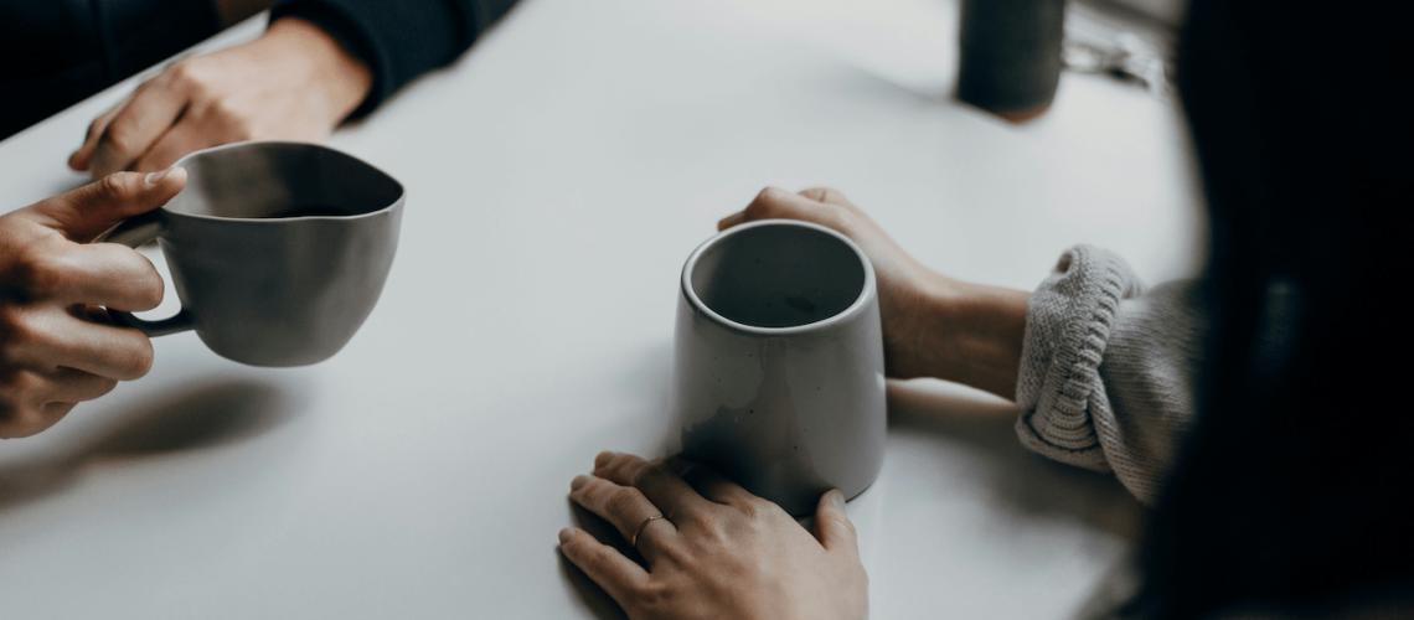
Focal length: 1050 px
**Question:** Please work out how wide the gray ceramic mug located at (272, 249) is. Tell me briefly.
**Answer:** Maybe 12.3 centimetres.

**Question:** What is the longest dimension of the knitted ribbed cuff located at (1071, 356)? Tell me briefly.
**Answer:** Roughly 9.1 centimetres at its longest.

